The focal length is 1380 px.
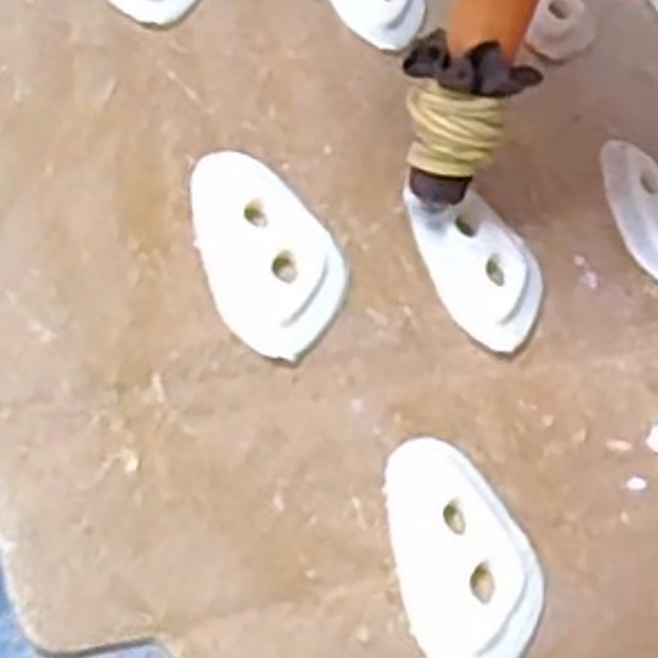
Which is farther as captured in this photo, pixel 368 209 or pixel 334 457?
pixel 368 209

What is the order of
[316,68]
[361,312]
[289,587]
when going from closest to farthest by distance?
[289,587] → [361,312] → [316,68]

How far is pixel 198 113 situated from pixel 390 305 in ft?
0.106

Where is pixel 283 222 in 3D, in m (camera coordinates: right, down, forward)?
(-0.005, -0.012, 0.157)

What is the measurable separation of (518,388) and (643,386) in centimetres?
2.1

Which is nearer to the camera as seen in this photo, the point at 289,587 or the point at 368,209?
the point at 289,587

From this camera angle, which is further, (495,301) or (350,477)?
(495,301)

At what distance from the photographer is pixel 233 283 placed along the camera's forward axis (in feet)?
0.490

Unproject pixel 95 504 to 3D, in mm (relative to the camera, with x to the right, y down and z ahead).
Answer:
(-21, 16, 128)

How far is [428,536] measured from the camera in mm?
142

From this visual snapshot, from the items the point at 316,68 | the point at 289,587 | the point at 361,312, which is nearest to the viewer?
the point at 289,587

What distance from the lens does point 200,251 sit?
0.151 meters

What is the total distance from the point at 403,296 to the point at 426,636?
42 mm

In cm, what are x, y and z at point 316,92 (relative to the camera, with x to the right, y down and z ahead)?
(-0.2, -3.0, 17.5)

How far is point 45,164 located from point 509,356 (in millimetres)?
57

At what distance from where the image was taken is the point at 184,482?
134 millimetres

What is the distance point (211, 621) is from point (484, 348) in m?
0.051

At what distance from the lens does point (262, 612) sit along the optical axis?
0.130 m

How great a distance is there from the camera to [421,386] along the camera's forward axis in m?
0.155

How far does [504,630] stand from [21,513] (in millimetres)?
48

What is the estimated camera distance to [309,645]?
0.130m

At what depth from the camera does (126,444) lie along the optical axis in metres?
0.133

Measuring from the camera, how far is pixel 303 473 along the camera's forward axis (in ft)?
0.461
